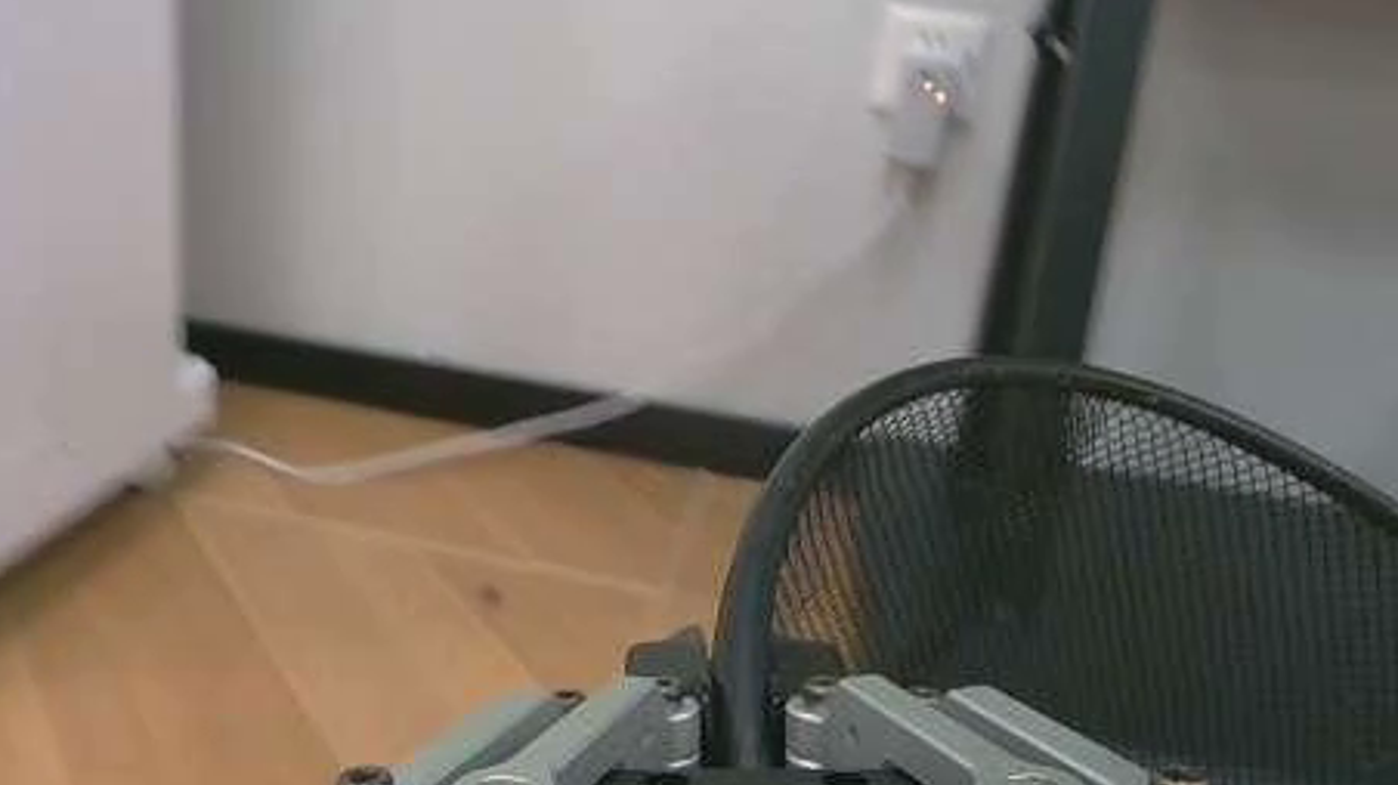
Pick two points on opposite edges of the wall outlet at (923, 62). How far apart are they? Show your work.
Real span ≈ 8.7 cm
Edge pixels: (872, 56), (979, 69)
Apparent span = √((979 - 872)² + (69 - 56)²) = 108 px
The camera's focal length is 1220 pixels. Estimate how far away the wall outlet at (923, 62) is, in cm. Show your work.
Depth = focal length · real span / apparent span = 1220 · 8.7 / 108 = 98.3 cm
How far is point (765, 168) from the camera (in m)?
1.044
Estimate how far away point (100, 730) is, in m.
0.700
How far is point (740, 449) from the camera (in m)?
1.122
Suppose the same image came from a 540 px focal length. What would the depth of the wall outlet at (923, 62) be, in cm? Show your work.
Depth = focal length · real span / apparent span = 540 · 8.7 / 108 = 43.5 cm
